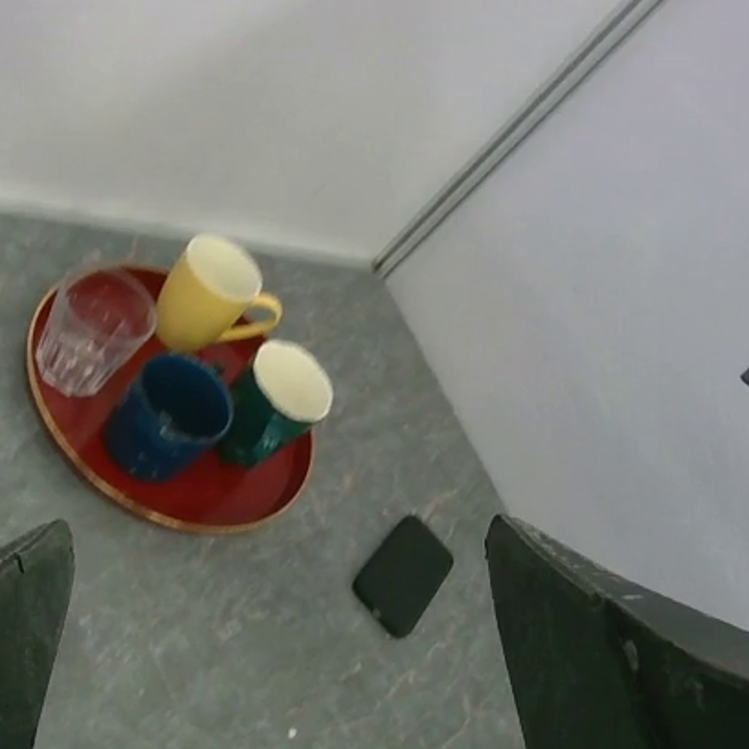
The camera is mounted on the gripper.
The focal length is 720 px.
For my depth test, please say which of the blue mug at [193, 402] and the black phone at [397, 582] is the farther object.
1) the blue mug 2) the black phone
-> 2)
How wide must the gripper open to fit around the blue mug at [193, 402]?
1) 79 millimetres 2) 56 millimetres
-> 1)
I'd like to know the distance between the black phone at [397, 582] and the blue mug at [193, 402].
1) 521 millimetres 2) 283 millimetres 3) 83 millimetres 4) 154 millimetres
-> 2)
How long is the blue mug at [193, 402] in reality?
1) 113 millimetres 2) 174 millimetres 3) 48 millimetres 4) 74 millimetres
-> 1)
